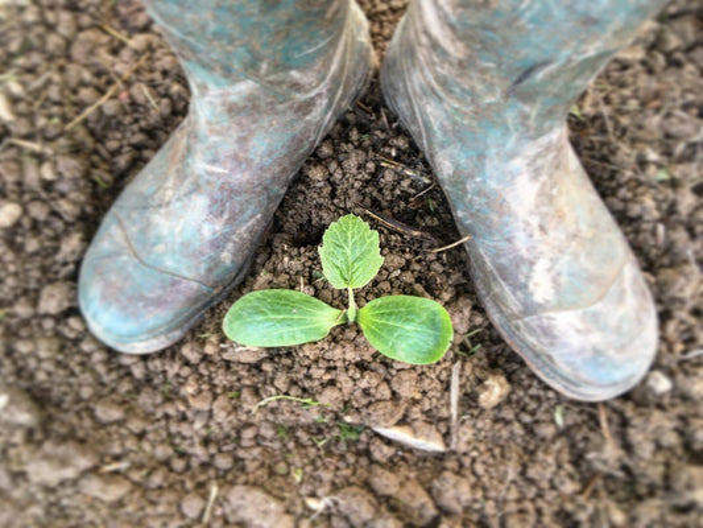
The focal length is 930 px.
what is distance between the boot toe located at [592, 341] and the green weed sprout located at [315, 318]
Straight-line distance, the boot toe located at [592, 341] to the green weed sprout located at [315, 318]: 8.1 inches.

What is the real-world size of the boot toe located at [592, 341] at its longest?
The length of the boot toe located at [592, 341] is about 4.0 inches.

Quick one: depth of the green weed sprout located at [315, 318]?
Measured from the camera, the green weed sprout located at [315, 318] is 25.8 inches away.

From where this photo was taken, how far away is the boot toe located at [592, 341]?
The distance between the camera and the boot toe located at [592, 341] comes out to 26.8 inches.

